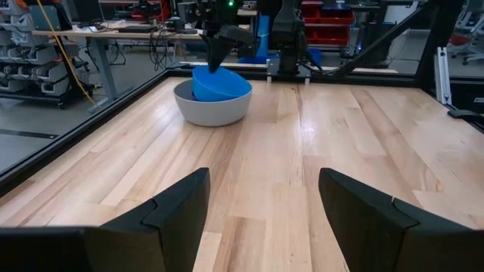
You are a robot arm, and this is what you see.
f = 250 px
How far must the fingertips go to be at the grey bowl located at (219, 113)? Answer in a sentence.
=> The grey bowl located at (219, 113) lies roughly 14.6in from the fingertips.
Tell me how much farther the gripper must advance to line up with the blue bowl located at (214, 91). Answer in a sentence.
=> The gripper's remaining advance to be level with the blue bowl located at (214, 91) is 14.3in.
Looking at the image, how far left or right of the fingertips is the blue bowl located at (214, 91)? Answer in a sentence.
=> For the fingers to line up with the blue bowl located at (214, 91), the hand should shift 2.6in to the left.
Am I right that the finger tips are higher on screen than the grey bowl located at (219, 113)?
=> No.
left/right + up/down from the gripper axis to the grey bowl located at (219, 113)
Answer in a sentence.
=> To center the grey bowl located at (219, 113) on the tool axis, the gripper moves 2.3in to the left and 2.4in down.
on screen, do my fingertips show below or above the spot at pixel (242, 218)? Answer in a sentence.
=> The fingertips appear above the spot at pixel (242, 218) in the camera image.
